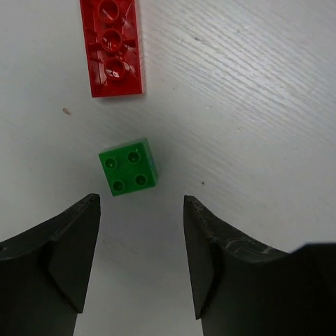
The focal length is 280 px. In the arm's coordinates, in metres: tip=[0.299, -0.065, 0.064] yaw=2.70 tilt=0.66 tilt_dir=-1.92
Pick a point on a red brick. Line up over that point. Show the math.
Red brick: pixel (112, 47)
Spot straight below the gripper: (145, 185)
Gap right in the image ≈ -0.020 m
Gap up in the image ≈ 0.085 m
Image right, in the arm's axes = (cos(yaw), sin(yaw)) = (cos(2.70), sin(2.70)) = (-0.904, 0.427)
Image up, in the arm's axes = (-sin(yaw), cos(yaw)) = (-0.427, -0.904)
Move = gap right * image right + gap up * image up = -0.020 * (-0.904, 0.427) + 0.085 * (-0.427, -0.904) = (-0.018, -0.085) m
New position = tip + move = (0.299, -0.065) + (-0.018, -0.085) = (0.281, -0.150) m
Length of the move = sqrt((-0.018)^2 + (-0.085)^2) = 0.087 m
Lined up to begin with (within 0.02 m)? 0.087 >= 0.02, so no
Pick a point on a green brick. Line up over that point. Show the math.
Green brick: pixel (129, 166)
Spot straight below the gripper: (145, 185)
Gap right in the image ≈ -0.011 m
Gap up in the image ≈ 0.011 m
Image right, in the arm's axes = (cos(yaw), sin(yaw)) = (cos(2.70), sin(2.70)) = (-0.904, 0.427)
Image up, in the arm's axes = (-sin(yaw), cos(yaw)) = (-0.427, -0.904)
Move = gap right * image right + gap up * image up = -0.011 * (-0.904, 0.427) + 0.011 * (-0.427, -0.904) = (0.005, -0.015) m
New position = tip + move = (0.299, -0.065) + (0.005, -0.015) = (0.304, -0.080) m
Length of the move = sqrt(0.005^2 + (-0.015)^2) = 0.016 m
Lined up to begin with (within 0.02 m)? 0.016 < 0.02, so yes
